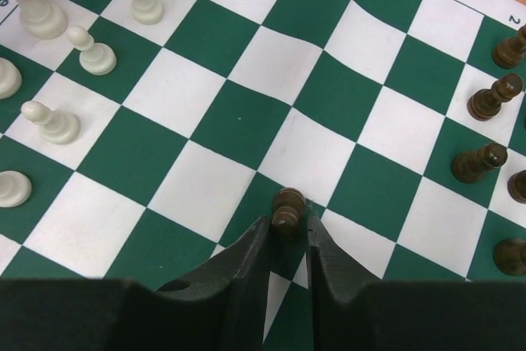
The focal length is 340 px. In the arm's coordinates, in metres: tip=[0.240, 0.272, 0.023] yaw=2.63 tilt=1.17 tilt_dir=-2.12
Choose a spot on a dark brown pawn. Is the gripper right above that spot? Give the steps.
Dark brown pawn: pixel (509, 52)
Going straight down, the gripper lands at: (288, 227)
Offset right in the image ≈ 0.119 m
Offset up in the image ≈ 0.097 m
Image right, in the arm's axes = (cos(yaw), sin(yaw)) = (cos(2.63), sin(2.63)) = (-0.872, 0.490)
Image up, in the arm's axes = (-sin(yaw), cos(yaw)) = (-0.490, -0.872)
Move = offset right × image right + offset up × image up = 0.119 × (-0.872, 0.490) + 0.097 × (-0.490, -0.872) = (-0.151, -0.026) m
Goal = tip + move = (0.240, 0.272) + (-0.151, -0.026) = (0.089, 0.246) m
Distance to move = √((-0.151)² + (-0.026)²) = 0.153 m
Lined up (within 0.02 m)? 0.153 ≥ 0.02, so no
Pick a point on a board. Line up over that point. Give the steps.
Board: pixel (267, 94)
Going straight down, the gripper lands at: (288, 227)
Offset right in the image ≈ -0.012 m
Offset up in the image ≈ 0.068 m
Image right, in the arm's axes = (cos(yaw), sin(yaw)) = (cos(2.63), sin(2.63)) = (-0.872, 0.490)
Image up, in the arm's axes = (-sin(yaw), cos(yaw)) = (-0.490, -0.872)
Move = offset right × image right + offset up × image up = -0.012 × (-0.872, 0.490) + 0.068 × (-0.490, -0.872) = (-0.023, -0.065) m
Goal = tip + move = (0.240, 0.272) + (-0.023, -0.065) = (0.217, 0.207) m
Distance to move = √((-0.023)² + (-0.065)²) = 0.069 m
Lined up before moving (within 0.02 m)? 0.069 ≥ 0.02, so no
